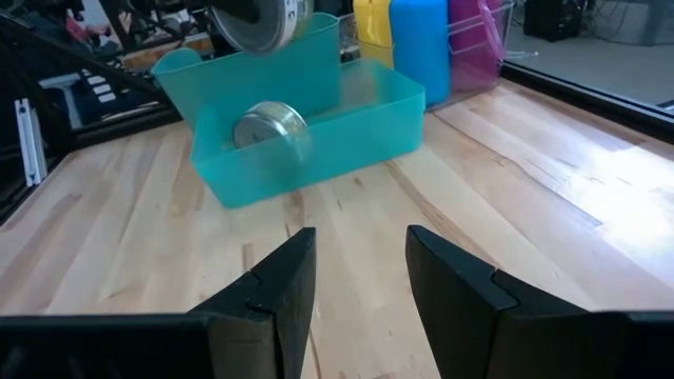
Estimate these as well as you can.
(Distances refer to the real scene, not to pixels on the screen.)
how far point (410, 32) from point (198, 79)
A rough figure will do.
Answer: 28 centimeters
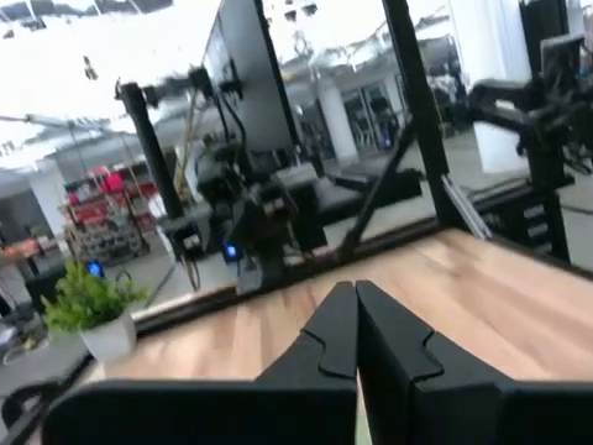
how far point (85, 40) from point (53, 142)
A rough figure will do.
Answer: 123 centimeters
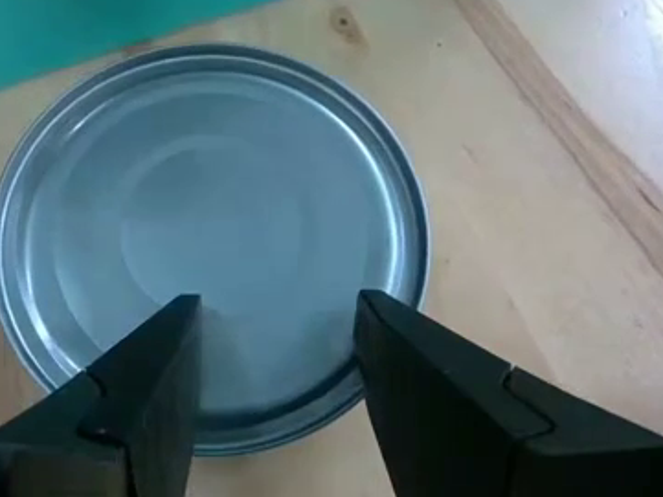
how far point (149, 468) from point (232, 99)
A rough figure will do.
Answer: 8 centimeters
